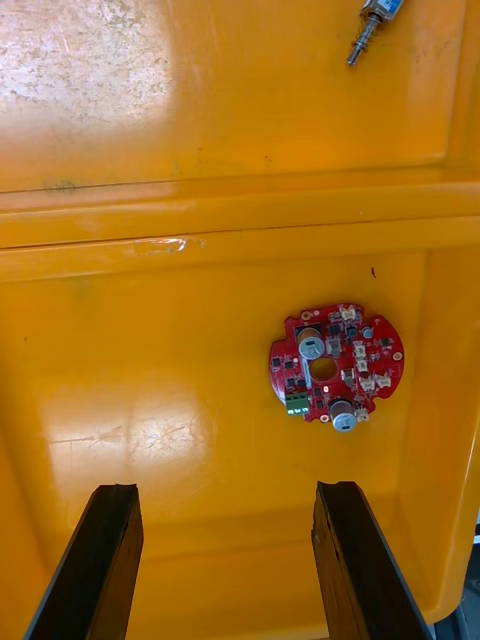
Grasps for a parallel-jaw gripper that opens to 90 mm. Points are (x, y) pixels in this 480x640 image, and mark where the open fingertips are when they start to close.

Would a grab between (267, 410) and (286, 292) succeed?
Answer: No

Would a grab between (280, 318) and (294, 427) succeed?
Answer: Yes

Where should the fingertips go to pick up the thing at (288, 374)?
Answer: [[279, 338], [408, 318]]

